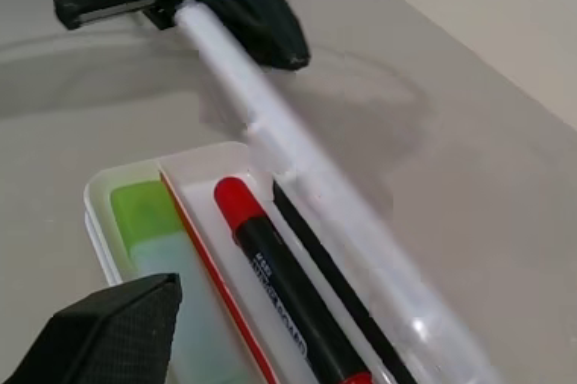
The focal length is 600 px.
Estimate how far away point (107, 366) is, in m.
0.072
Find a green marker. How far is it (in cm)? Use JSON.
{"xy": [208, 361], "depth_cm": 24.5}
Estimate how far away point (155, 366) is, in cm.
9.0
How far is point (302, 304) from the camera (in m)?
0.248
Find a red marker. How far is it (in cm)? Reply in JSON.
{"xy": [339, 369], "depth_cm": 22.9}
